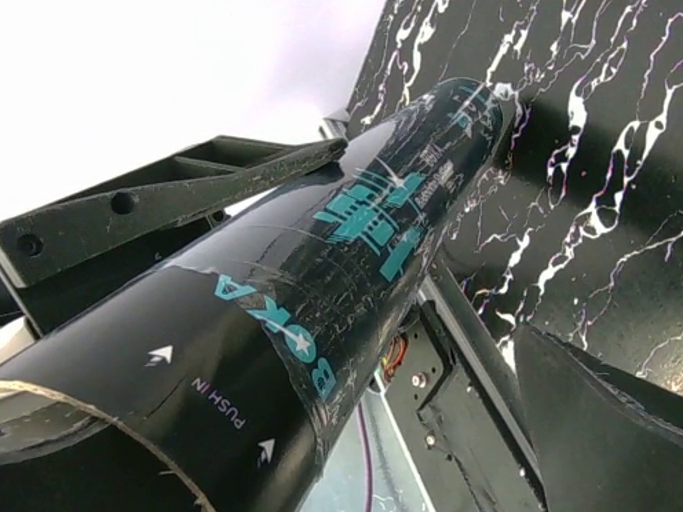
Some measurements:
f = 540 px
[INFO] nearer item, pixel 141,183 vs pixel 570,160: pixel 141,183
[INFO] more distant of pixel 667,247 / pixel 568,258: pixel 568,258
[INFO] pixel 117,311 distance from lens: 10.9 cm
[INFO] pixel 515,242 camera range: 40.5 cm
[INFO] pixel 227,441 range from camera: 9.1 cm
